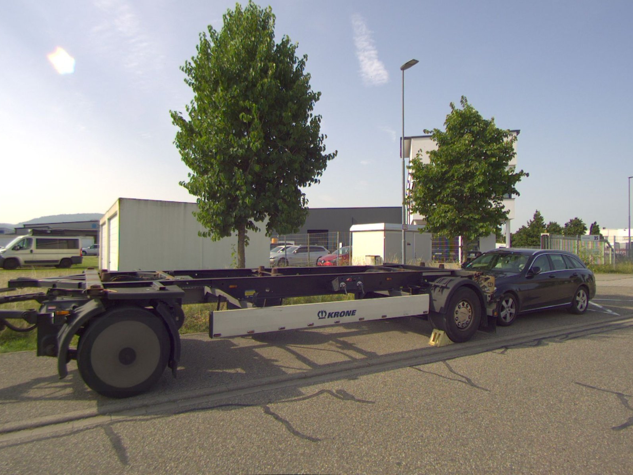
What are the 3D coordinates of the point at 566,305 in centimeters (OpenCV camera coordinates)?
(579, 152, 940)

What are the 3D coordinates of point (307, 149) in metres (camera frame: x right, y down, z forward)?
(-0.20, -1.79, 8.25)

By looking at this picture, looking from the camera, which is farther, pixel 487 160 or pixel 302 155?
pixel 487 160

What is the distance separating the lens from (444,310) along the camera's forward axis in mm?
6325

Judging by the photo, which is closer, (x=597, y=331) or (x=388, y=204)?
(x=597, y=331)

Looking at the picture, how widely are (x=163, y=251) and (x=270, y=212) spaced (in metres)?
7.77

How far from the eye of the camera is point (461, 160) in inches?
447

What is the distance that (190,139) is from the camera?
7.26 metres

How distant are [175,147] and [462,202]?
8.08 m

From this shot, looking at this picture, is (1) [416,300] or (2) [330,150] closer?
(1) [416,300]

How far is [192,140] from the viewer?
7.12 m

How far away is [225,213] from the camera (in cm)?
742

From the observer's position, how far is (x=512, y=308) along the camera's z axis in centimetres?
810

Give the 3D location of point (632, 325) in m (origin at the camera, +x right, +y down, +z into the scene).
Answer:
(6.07, 1.64, 7.85)

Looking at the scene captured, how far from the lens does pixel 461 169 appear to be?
11088 mm

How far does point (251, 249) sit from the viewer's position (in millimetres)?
16181

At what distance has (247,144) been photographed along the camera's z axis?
23.0 ft

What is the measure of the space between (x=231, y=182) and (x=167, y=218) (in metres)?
7.88

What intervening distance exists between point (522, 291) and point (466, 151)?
5.12m

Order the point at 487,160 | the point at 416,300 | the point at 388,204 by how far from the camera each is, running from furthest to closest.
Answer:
the point at 388,204, the point at 487,160, the point at 416,300

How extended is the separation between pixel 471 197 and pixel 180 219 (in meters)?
10.2

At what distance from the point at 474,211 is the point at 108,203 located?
13.7 meters

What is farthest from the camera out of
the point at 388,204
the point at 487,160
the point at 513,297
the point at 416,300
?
the point at 388,204
